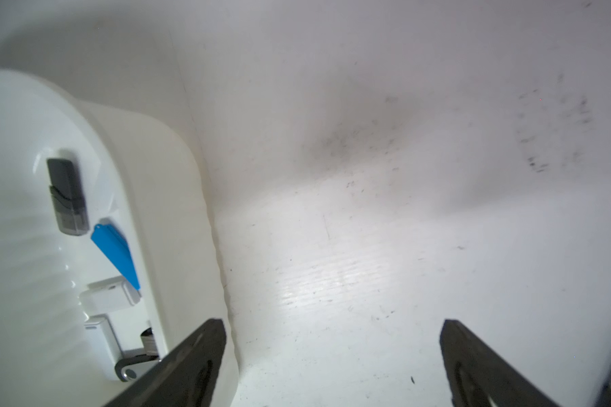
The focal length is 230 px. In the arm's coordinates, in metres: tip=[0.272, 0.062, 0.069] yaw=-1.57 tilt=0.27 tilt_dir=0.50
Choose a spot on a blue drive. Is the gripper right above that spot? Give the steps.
Blue drive: pixel (107, 238)
Where the gripper would land: (339, 259)
Offset right in the picture ~ -0.169 m
Offset up in the picture ~ 0.008 m
Picture right, in the arm's axes = (cos(yaw), sin(yaw)) = (cos(-1.57), sin(-1.57)) = (0.001, -1.000)
Picture up, in the arm's axes = (-sin(yaw), cos(yaw)) = (1.000, 0.001)
Move = offset right * picture right + offset up * picture up = -0.169 * (0.001, -1.000) + 0.008 * (1.000, 0.001) = (0.008, 0.169) m
New position = tip + move = (0.272, 0.062) + (0.008, 0.169) = (0.280, 0.231) m
Distance to move = sqrt(0.008**2 + 0.169**2) = 0.169 m
Lined up (within 0.02 m)? 0.169 >= 0.02, so no
